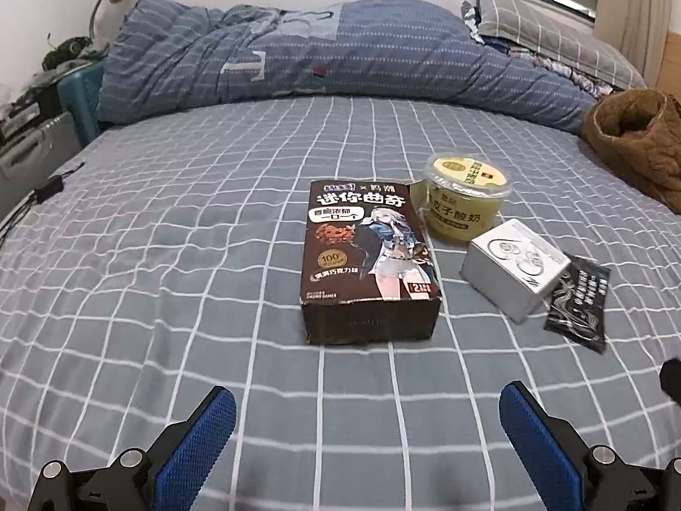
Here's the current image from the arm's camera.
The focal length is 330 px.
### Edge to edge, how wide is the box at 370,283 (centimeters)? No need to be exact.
Close to 9 centimeters.

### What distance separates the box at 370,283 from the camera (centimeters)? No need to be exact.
About 21 centimeters.

